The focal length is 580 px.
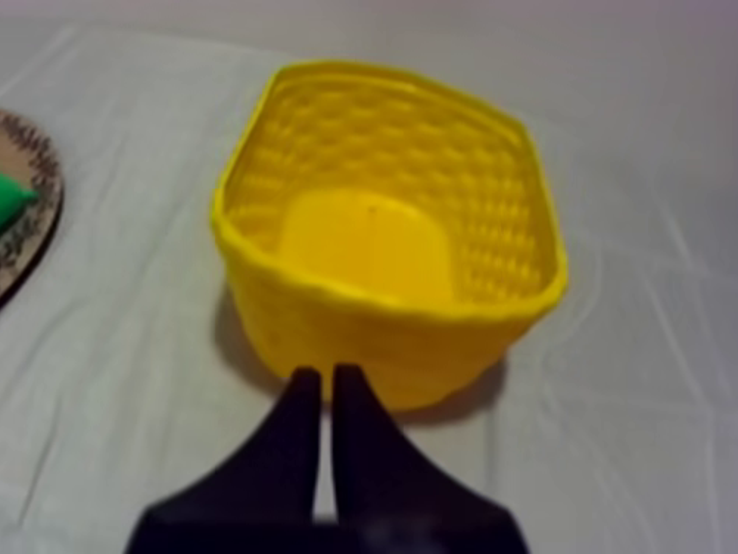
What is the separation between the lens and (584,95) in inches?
23.85

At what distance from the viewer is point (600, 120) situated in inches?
24.50

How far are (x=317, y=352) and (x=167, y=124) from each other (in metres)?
0.297

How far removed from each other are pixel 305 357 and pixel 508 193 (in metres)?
0.189

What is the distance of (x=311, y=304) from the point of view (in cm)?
24.2

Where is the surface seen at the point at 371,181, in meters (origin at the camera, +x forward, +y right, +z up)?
(0.435, 0.002, 0.073)

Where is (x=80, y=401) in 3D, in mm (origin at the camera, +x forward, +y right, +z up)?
(276, -155, -67)

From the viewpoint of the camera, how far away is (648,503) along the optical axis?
12.27 inches

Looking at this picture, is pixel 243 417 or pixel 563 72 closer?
pixel 243 417

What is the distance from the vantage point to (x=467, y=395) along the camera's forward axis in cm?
34.1

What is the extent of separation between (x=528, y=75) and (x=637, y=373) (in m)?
0.365

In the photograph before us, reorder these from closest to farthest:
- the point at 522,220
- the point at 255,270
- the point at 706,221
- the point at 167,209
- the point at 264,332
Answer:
the point at 255,270 < the point at 264,332 < the point at 522,220 < the point at 167,209 < the point at 706,221

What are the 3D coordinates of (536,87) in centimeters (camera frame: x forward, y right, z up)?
(60.6, 19.1, 21.4)

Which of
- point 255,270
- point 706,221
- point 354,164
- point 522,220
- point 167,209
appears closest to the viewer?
point 255,270

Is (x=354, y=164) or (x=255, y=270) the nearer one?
(x=255, y=270)

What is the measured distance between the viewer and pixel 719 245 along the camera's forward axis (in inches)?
21.53

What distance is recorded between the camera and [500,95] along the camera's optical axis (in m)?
0.614

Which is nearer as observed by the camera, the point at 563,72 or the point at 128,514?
the point at 128,514

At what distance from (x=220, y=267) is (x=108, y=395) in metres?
0.117

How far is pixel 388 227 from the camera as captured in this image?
1.402 feet

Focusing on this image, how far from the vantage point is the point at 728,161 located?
2.087 feet

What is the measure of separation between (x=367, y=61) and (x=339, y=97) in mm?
241

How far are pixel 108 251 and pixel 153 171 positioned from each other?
0.300 feet
